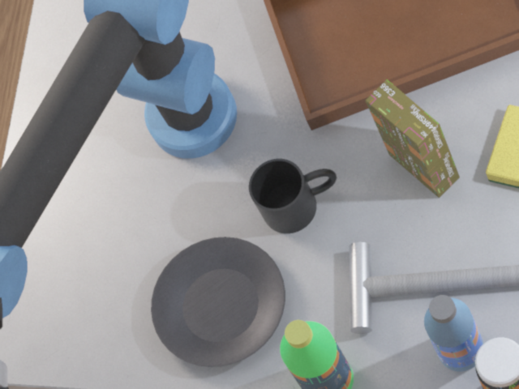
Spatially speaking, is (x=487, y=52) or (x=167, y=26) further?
(x=487, y=52)

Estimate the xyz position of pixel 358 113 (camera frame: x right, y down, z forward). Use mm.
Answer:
(126, -102, 2989)

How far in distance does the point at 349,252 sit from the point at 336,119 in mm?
191

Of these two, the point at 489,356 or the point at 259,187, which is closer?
the point at 489,356

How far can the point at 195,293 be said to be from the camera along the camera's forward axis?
293.9cm

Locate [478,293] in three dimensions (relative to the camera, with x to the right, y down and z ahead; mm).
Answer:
(265, 120, 2858)

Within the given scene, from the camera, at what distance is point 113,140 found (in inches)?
120.25

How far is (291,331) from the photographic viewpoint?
2705 millimetres

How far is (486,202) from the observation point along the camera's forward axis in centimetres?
290.2

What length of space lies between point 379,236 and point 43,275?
0.43 m

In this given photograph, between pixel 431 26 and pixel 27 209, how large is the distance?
0.60 meters

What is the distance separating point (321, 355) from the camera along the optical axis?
8.954 feet

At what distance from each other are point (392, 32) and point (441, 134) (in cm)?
26.3

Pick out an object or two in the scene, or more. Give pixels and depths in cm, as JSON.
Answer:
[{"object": "bottle", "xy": [452, 332], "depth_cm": 272.2}, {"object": "mug", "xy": [287, 194], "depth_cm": 296.3}]

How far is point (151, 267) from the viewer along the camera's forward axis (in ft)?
9.75

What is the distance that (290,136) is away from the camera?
3.00 m

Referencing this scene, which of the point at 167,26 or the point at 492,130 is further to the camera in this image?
the point at 492,130

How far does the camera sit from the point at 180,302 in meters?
2.94
